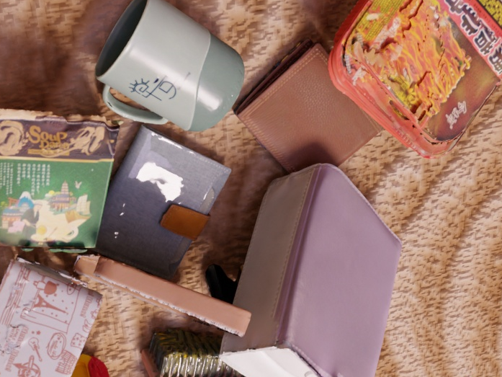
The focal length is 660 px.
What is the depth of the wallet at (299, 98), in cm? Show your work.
Edges: (271, 68), (348, 158)
Real size: about 11.5 cm
Size in pixels = sqrt((348 - 271)^2 + (158 - 68)^2) = 118 px
Depth = focal length * real size / size in pixels = 660 * 11.5 / 118 = 64.3 cm
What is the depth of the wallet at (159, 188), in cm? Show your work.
Edges: (185, 147), (125, 264)
Real size: about 12.6 cm
Size in pixels = sqrt((185 - 125)^2 + (264 - 147)^2) = 131 px
Depth = focal length * real size / size in pixels = 660 * 12.6 / 131 = 63.5 cm
